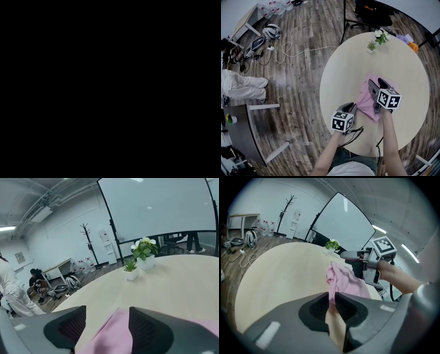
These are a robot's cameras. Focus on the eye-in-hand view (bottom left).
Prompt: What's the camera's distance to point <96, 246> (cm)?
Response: 271.1 cm

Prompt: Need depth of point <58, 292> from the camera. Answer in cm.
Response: 195.1 cm

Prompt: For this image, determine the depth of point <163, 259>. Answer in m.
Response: 0.388 m

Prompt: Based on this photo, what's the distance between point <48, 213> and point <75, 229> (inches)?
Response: 53.1 in

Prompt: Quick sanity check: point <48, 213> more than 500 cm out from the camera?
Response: no

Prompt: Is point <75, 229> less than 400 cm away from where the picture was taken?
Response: yes

